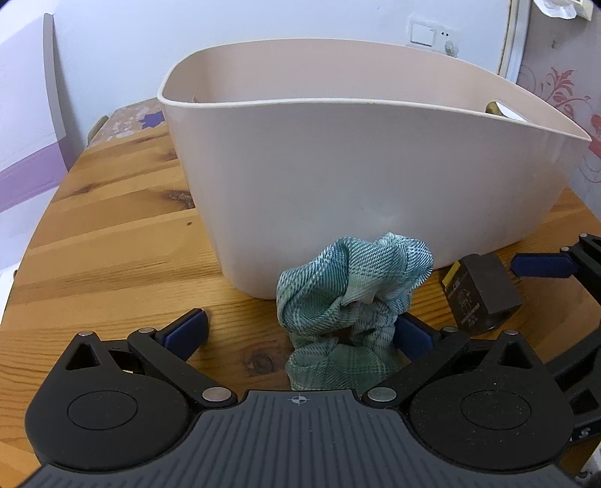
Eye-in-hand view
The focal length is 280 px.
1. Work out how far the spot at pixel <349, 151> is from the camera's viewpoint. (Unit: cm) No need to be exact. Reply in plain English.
Approximately 8 cm.
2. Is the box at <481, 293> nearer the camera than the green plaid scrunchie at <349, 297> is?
no
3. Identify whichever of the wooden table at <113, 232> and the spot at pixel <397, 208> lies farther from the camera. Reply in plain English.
the wooden table at <113, 232>
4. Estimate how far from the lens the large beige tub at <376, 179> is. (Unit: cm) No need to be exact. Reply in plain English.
Roughly 9 cm.
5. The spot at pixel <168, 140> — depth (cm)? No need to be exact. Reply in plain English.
32 cm.
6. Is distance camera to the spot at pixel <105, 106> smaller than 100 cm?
yes
